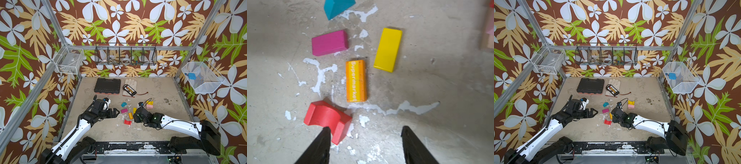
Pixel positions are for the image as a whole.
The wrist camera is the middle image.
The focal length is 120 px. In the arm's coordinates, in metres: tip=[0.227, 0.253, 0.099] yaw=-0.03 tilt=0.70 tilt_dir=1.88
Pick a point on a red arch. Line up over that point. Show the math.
Red arch: at (327, 119)
Where the gripper would land: (380, 112)
Gap right in the picture ~ -0.077 m
Gap up in the picture ~ -0.010 m
Picture right, in the arm's axes = (cos(yaw), sin(yaw)) = (cos(-0.03), sin(-0.03)) = (1.000, -0.030)
Picture up, in the arm's axes = (-sin(yaw), cos(yaw)) = (0.030, 1.000)
Move = gap right * picture right + gap up * picture up = -0.077 * (1.000, -0.030) + (-0.010) * (0.030, 1.000) = (-0.077, -0.008) m
Target = tip + move = (0.227, 0.253) + (-0.077, -0.008) = (0.150, 0.245) m
Distance to move = sqrt((-0.077)**2 + (-0.008)**2) = 0.077 m
Already lined up (within 0.02 m)? 0.077 >= 0.02, so no
